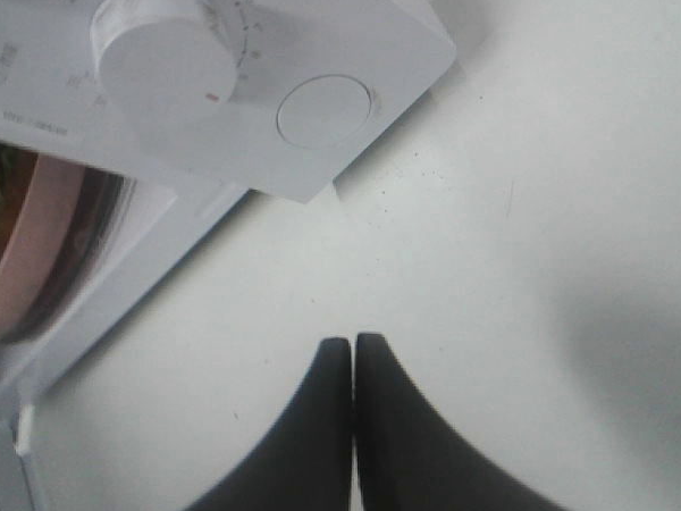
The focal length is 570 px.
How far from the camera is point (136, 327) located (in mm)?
353

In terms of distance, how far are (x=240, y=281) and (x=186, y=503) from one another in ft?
0.35

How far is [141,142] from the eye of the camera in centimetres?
18.7

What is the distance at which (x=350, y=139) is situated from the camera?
0.22m

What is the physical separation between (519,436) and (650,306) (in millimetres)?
54

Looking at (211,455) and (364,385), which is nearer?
(364,385)

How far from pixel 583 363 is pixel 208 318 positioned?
0.19 m

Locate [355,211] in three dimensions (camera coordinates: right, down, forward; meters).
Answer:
(0.007, -0.019, 0.245)

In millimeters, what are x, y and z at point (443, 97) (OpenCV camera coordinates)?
(41, -63, 225)

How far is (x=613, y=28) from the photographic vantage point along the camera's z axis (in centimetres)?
18.2

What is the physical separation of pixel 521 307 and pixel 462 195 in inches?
1.88

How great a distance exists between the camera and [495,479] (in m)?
0.07

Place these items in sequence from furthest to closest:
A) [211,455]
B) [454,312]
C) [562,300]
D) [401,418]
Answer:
[211,455] → [454,312] → [562,300] → [401,418]

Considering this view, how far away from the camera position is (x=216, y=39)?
0.483 ft

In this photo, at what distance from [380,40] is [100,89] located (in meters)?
0.09

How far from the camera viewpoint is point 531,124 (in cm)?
19.5

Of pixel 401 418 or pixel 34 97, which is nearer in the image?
pixel 401 418

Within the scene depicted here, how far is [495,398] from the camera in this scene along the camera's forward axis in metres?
0.18

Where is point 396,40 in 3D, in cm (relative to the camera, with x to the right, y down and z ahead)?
(1.9, -7.1, 18.6)

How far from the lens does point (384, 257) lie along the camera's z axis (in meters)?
0.23

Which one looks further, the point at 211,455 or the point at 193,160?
the point at 211,455

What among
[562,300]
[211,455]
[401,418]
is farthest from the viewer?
[211,455]

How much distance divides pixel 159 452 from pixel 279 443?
0.822 feet
